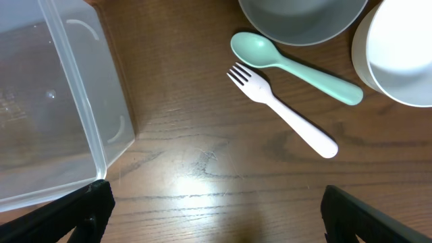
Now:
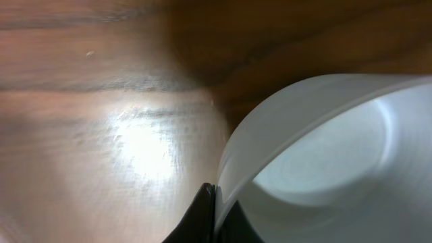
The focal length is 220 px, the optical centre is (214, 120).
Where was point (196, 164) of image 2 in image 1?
[217, 13]
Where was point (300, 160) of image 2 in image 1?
out of view
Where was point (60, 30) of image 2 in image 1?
out of view
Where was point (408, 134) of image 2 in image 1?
out of view
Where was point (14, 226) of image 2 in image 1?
[116, 68]
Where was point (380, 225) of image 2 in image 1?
[336, 19]
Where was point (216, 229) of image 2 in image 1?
on the gripper
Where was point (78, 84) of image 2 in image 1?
out of view
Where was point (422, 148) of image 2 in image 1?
out of view
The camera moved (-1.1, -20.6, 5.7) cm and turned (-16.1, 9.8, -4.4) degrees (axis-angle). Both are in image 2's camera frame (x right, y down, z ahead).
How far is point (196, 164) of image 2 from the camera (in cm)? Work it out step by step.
In image 1: (217, 13)
Lens distortion: small
Without the rotation = (217, 13) rotated by (16.1, -9.8, 4.4) degrees = (188, -81)
Disparity in y = -81 - 164 = -245 px
Pixels from centre = -81 - 120 = -201 px
Depth = (focal length * move down - pixels from centre * move ahead) / disparity = (220 * (-20.6) - (-201) * 5.7) / (-245) = (-4532 - (-1145.7)) / (-245) = -3386.3 / (-245) = 13.8 cm
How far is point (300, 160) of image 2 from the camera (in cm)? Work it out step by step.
In image 1: out of view, so can't triangulate
Depth by eye ~ 13.2 cm
